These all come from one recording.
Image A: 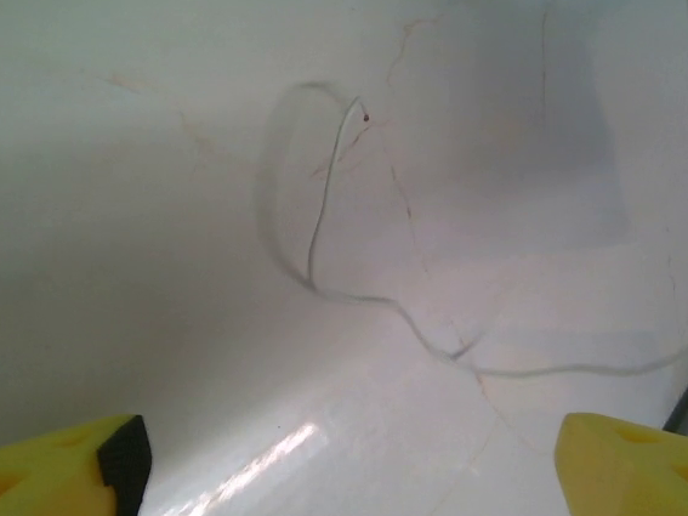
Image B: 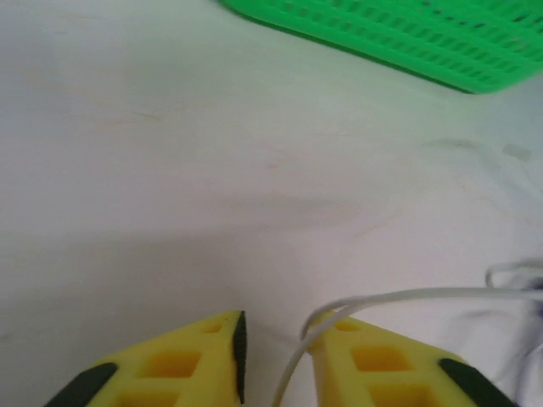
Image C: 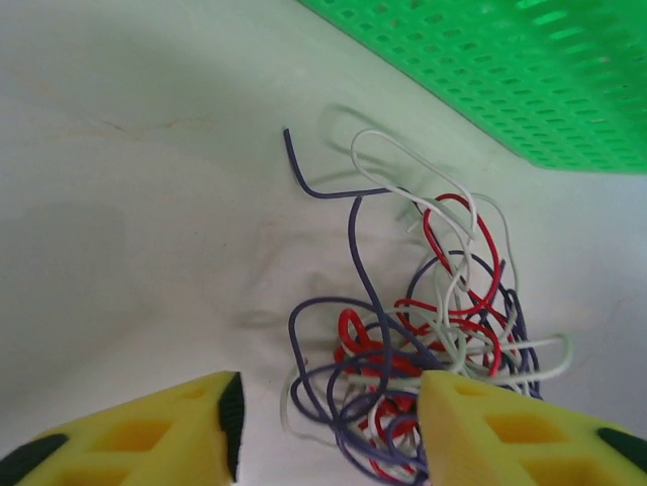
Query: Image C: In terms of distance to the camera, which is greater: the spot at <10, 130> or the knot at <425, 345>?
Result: the knot at <425, 345>
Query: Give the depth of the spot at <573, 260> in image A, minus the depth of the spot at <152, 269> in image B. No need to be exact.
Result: 6 inches
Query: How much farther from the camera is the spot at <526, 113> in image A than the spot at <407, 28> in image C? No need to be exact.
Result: 5 inches
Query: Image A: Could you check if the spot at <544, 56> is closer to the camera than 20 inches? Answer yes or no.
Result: yes
